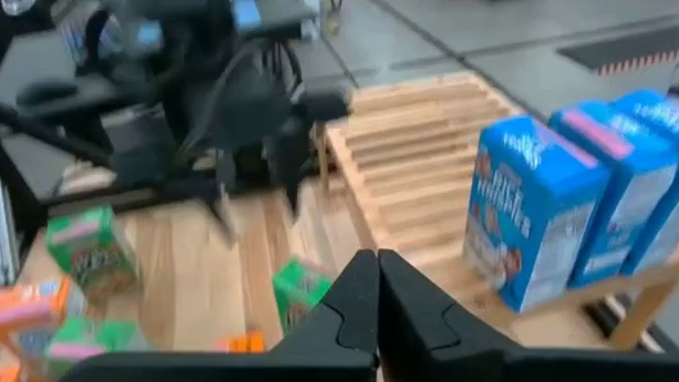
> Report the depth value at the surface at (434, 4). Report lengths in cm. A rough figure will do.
451
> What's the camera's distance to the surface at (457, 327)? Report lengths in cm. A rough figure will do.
7
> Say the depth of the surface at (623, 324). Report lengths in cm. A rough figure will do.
43
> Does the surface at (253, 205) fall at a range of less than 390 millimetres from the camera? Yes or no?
No.
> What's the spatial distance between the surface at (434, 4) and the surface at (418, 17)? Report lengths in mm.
468
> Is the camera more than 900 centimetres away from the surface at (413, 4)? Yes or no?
No.
